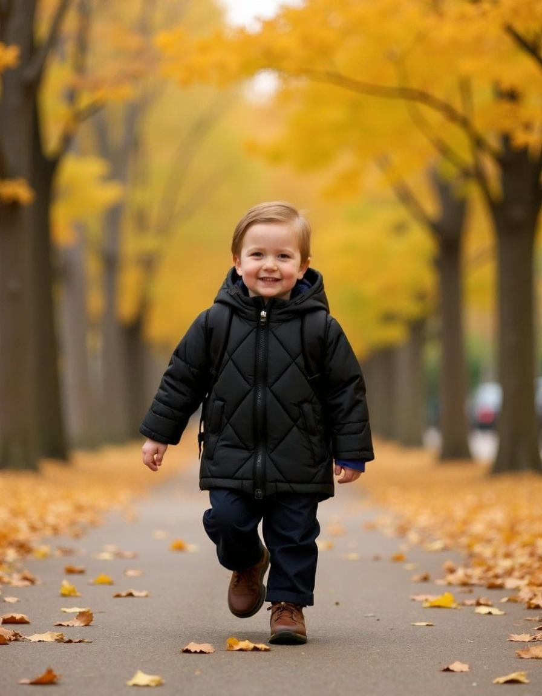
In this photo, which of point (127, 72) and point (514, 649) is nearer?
point (514, 649)

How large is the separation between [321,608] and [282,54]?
16.5 m

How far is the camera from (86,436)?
177 ft

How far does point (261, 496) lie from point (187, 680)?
1795mm

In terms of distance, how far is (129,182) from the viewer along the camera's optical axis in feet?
208

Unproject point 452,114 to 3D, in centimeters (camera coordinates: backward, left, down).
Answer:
(-3155, -231, -298)

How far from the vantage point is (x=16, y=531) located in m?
19.6

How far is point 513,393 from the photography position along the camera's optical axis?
108 feet

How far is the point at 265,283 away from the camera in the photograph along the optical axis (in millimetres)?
10820

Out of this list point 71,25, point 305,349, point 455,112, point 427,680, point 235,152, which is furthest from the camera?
point 235,152

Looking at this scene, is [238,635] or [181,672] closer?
[181,672]

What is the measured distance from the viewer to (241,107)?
74.1 meters

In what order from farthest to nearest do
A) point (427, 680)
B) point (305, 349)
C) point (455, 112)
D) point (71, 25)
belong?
point (71, 25) → point (455, 112) → point (305, 349) → point (427, 680)

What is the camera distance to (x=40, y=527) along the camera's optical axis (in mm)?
21312

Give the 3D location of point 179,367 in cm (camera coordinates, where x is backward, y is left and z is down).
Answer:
(-1095, 40, 8)

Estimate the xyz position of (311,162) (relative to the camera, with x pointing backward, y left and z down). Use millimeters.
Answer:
(-37094, -603, -2789)

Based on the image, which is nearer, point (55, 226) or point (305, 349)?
point (305, 349)

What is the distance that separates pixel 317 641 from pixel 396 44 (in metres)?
21.1

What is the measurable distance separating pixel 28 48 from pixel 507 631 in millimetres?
22548

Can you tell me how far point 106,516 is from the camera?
2536 centimetres

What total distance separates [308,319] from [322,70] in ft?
65.3

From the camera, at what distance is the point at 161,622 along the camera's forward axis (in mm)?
11859

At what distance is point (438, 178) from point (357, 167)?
8.33 metres
